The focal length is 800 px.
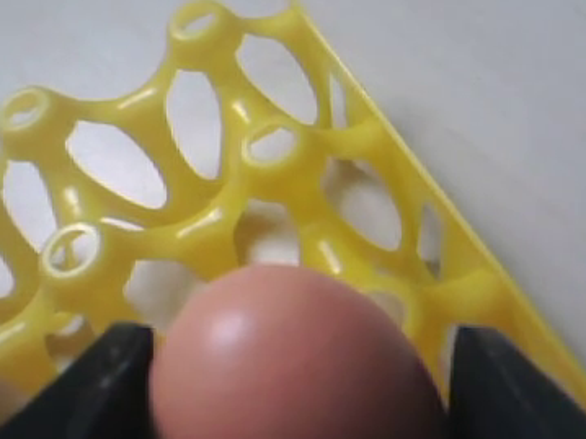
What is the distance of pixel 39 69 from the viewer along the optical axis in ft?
0.916

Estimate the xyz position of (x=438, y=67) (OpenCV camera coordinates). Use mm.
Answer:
(42, -44, 231)

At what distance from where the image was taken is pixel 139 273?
22.5 cm

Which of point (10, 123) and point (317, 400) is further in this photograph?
point (10, 123)

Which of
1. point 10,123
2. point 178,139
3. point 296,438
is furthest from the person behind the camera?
point 178,139

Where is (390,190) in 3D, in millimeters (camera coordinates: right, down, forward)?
(23, -7, 189)

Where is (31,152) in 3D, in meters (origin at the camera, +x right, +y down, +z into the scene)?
(-0.064, -0.017, 0.199)

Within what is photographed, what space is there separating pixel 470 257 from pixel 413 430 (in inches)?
2.63

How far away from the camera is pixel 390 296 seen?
15.1 cm

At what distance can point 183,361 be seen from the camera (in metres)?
0.106

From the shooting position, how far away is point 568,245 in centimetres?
19.4

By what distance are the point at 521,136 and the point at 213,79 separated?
0.272 ft

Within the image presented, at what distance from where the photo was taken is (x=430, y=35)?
23.8 cm

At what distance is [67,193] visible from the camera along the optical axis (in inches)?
7.81

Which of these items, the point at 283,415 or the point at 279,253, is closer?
the point at 283,415

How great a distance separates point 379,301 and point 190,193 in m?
0.083

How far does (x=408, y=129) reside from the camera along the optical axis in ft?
0.734

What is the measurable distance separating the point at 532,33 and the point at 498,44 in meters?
0.010

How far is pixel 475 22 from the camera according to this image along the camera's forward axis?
0.236 meters

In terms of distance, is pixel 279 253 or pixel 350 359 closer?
pixel 350 359

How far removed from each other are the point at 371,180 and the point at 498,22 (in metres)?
0.064

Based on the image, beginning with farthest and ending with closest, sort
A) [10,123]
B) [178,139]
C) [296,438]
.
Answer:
[178,139] → [10,123] → [296,438]

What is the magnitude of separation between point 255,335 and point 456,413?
0.109 ft
